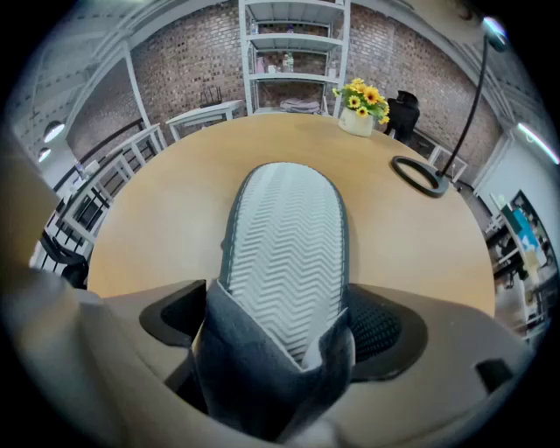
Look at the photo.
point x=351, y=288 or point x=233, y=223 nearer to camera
point x=351, y=288
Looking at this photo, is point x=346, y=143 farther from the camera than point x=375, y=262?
yes
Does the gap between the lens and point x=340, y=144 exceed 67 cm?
no
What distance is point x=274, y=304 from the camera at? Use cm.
about 7.1 cm
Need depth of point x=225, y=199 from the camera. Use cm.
about 18.8 cm
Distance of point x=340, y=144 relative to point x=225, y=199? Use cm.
about 33.4 cm
